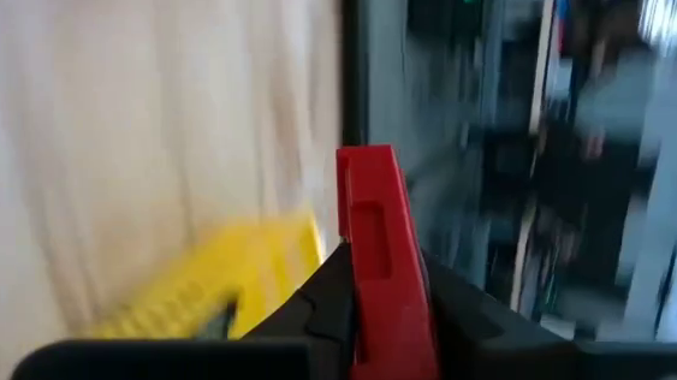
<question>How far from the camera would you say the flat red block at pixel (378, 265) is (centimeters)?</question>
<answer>7.9 centimeters</answer>
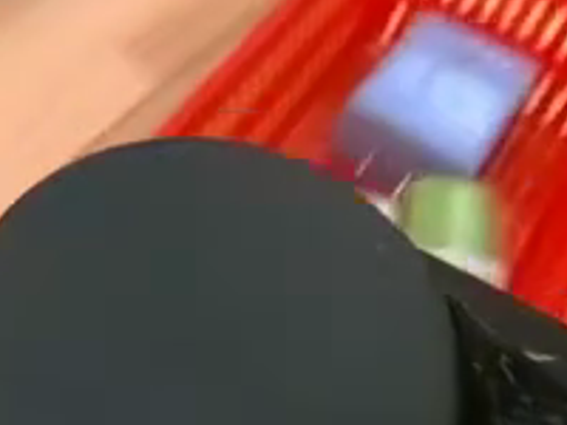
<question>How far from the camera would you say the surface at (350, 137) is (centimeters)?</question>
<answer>31.2 centimeters</answer>
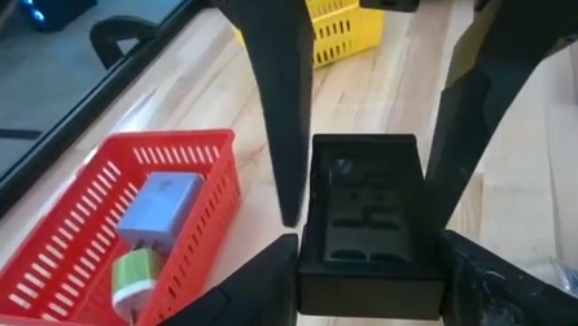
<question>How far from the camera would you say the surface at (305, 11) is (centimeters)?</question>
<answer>11.7 centimeters</answer>
